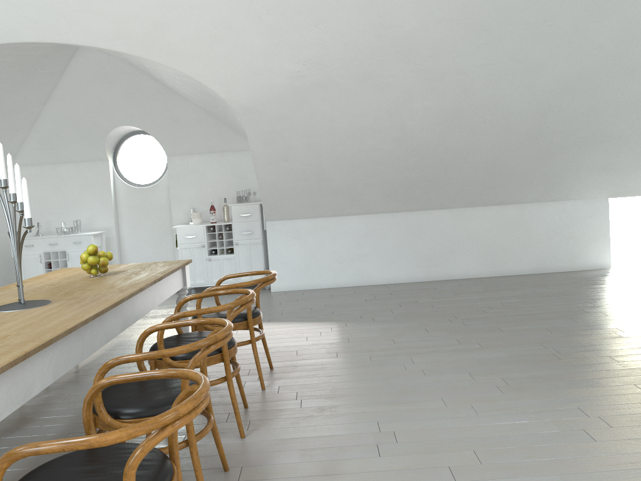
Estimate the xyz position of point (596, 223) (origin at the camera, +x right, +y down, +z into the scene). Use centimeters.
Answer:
(353, 0, 709)

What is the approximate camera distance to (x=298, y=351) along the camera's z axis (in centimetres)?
442

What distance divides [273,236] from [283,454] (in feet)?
14.7

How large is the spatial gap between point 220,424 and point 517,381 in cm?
182

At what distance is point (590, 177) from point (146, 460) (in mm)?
6390

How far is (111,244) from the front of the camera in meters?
7.78

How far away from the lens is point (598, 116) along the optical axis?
5.78m

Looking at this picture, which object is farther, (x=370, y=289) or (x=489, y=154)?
(x=370, y=289)

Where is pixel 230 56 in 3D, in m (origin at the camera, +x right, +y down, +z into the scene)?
(-0.78, -1.46, 4.83)

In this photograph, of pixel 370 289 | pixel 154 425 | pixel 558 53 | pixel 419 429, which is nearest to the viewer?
pixel 154 425

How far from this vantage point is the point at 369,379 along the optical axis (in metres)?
3.66

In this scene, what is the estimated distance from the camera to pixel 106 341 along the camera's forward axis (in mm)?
2640

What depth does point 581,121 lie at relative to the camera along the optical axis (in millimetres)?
5820

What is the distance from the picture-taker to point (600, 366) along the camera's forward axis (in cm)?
360

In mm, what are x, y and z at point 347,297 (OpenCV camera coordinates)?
(316, 852, 6448)

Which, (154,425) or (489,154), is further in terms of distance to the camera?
(489,154)

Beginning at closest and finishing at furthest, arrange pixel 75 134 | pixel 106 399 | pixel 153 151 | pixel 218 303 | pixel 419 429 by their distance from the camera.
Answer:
pixel 106 399
pixel 419 429
pixel 218 303
pixel 75 134
pixel 153 151

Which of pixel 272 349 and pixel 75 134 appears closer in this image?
pixel 272 349

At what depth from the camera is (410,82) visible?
5.22 metres

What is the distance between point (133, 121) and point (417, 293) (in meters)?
4.21

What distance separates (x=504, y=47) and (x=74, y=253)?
221 inches

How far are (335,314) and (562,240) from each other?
133 inches

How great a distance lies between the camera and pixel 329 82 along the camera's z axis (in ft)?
16.9
